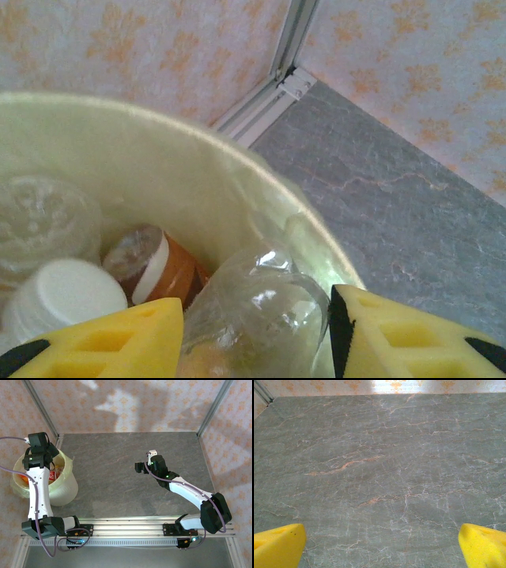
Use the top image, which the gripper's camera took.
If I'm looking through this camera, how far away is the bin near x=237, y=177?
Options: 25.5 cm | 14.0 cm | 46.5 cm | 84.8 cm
14.0 cm
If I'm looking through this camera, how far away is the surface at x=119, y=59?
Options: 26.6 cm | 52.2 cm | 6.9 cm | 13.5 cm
26.6 cm
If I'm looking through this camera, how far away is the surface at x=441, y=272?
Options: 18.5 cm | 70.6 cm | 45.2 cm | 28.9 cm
45.2 cm
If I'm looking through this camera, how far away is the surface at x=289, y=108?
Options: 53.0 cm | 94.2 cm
53.0 cm
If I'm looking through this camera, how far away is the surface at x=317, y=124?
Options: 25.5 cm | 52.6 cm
52.6 cm
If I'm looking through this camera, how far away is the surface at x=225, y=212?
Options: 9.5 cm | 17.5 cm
17.5 cm
